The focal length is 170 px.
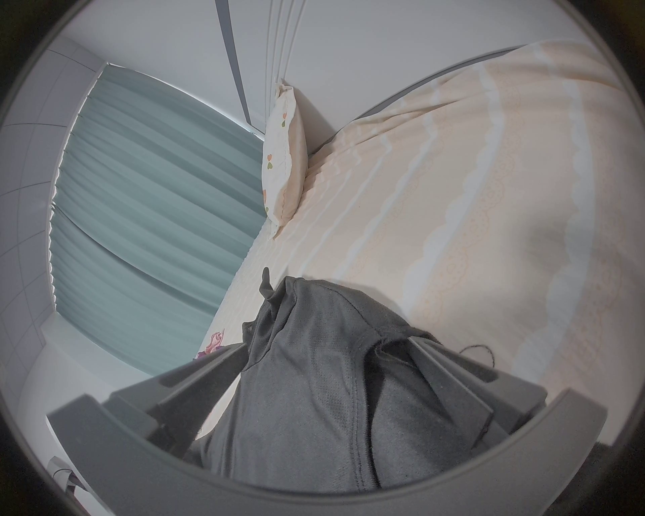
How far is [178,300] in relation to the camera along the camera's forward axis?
4.416ft

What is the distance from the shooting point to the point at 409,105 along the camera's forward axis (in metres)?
0.193

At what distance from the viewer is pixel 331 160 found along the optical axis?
420 mm

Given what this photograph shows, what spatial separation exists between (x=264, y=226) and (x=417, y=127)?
0.893 m

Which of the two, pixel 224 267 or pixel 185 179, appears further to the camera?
pixel 224 267

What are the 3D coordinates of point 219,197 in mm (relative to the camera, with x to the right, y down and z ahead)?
(-826, -488, 1243)

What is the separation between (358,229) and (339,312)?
0.097m

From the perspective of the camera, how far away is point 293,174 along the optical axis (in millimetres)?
439

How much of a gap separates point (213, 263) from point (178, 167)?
0.860m

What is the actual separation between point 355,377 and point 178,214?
5.492 feet

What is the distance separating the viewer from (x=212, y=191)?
1.210 m

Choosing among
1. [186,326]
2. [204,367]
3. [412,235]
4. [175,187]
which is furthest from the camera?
[186,326]

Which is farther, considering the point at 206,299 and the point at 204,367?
the point at 206,299

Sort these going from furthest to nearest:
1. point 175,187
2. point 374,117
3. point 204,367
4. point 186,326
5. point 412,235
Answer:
point 186,326
point 175,187
point 374,117
point 412,235
point 204,367

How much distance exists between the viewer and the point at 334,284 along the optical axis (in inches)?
5.96

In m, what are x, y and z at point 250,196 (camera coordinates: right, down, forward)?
(-0.586, -0.507, 1.327)

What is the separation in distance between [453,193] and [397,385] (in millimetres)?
131

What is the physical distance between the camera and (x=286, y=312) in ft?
0.638

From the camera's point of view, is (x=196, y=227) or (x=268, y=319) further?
(x=196, y=227)

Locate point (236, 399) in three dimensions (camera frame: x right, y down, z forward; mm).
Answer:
(-127, 209, 199)

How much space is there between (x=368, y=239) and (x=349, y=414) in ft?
0.458

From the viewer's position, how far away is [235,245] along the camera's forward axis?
1.411 metres

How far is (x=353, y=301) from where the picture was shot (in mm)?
120
